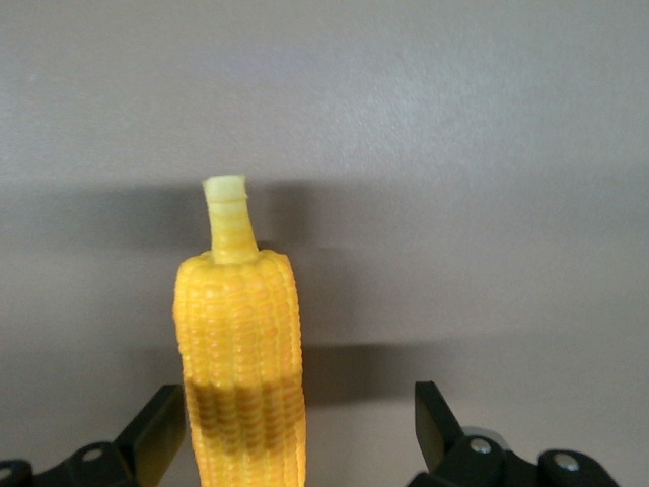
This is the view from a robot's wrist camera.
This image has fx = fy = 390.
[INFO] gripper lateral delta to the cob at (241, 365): left: 2.0 centimeters
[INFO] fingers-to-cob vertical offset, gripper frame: up: 1.8 centimeters
